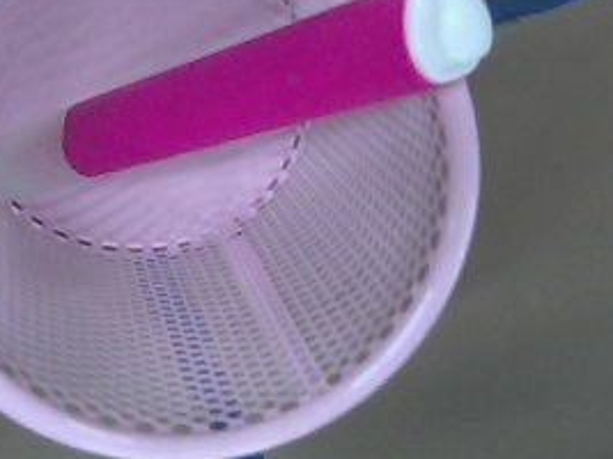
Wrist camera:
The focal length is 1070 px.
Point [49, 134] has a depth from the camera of 246 mm.
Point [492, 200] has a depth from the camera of 286 mm.
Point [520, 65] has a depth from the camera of 276 mm.
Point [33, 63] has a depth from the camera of 242 mm.
